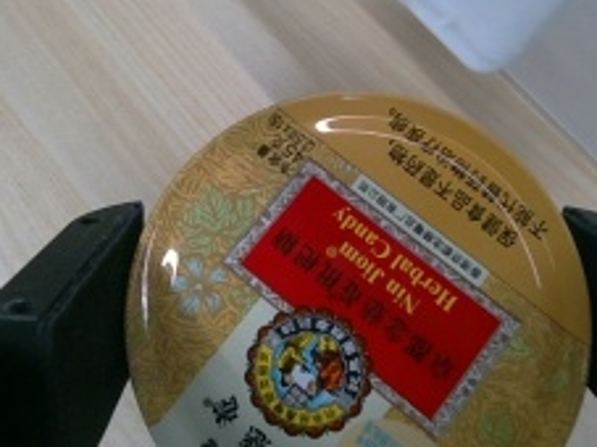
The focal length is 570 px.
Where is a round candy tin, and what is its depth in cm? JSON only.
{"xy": [358, 306], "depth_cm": 7.9}
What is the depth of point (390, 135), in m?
0.084
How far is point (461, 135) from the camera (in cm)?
8.4
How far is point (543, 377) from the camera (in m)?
0.078
